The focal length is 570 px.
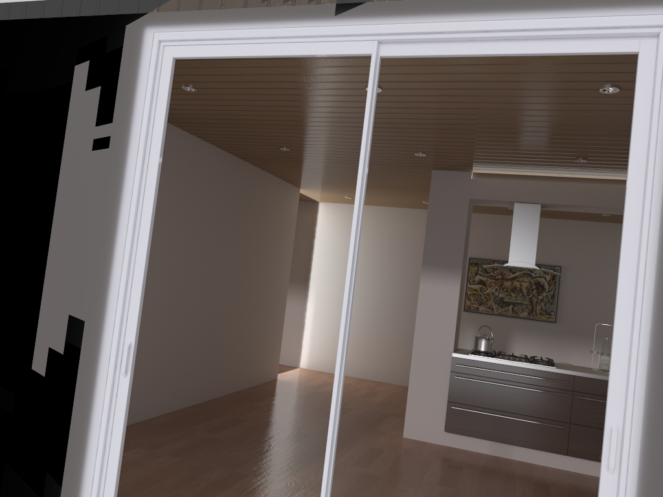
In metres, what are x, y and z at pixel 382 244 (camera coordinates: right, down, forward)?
(0.80, -0.06, 8.97)

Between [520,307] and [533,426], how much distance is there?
3.19m

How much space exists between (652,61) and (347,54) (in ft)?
3.99

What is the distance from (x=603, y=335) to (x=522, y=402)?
10.6 ft

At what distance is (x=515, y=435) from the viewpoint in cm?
530

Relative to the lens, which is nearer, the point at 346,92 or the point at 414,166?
the point at 346,92

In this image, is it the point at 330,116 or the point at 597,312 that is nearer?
the point at 330,116

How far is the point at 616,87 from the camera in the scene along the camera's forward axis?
312cm

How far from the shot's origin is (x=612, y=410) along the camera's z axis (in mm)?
2120

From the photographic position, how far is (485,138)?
4443mm

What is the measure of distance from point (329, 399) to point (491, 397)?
7.60 feet

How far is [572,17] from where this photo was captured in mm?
2236

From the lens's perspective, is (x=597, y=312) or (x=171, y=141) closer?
(x=171, y=141)

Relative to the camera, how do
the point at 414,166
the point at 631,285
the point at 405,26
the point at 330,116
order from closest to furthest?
the point at 631,285
the point at 405,26
the point at 330,116
the point at 414,166

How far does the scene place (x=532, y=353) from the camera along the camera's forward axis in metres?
8.13

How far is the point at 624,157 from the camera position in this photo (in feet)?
14.9

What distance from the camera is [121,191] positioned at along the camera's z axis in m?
2.84

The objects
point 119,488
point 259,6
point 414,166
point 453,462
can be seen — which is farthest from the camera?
point 414,166

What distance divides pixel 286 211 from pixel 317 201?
1609 millimetres

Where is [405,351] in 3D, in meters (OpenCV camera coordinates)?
(1.12, 1.56, 8.71)

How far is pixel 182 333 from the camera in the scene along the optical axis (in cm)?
570

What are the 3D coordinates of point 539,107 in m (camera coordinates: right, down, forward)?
(1.30, -0.89, 3.60)

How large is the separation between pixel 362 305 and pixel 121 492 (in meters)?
5.72
